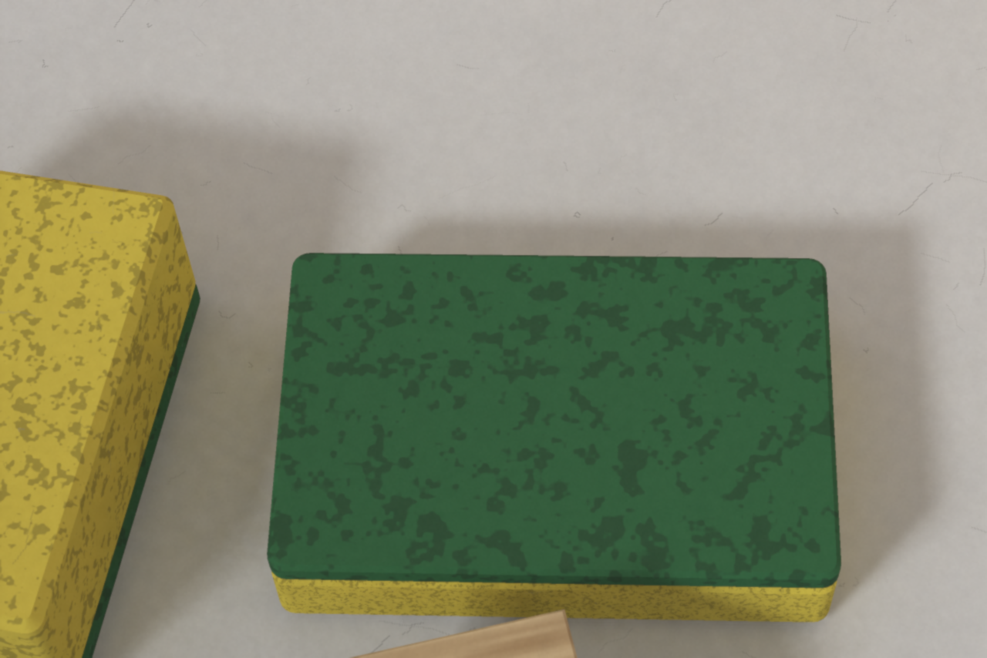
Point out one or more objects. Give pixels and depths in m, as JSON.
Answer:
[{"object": "sponge", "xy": [557, 438], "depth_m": 0.431}]

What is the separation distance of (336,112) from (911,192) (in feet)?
0.426

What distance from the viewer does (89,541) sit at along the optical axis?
0.421 meters

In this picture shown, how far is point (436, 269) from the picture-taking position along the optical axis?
0.450 metres

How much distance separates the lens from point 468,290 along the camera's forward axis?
0.448 meters

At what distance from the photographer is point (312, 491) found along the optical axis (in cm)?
42.6

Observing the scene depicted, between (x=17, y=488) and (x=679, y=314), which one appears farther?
(x=679, y=314)

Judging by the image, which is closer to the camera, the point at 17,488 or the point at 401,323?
the point at 17,488

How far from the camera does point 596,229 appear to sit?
482mm

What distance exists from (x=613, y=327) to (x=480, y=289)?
0.028 metres

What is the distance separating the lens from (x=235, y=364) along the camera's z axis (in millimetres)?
469

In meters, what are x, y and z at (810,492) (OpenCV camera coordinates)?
(0.061, 0.031, 0.423)

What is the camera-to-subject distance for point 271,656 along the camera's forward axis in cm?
43.6

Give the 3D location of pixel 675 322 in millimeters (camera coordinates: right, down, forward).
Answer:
(37, -1, 443)

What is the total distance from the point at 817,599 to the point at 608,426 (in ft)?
0.172

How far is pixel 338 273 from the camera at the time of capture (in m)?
0.451

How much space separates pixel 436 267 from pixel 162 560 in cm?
8.2
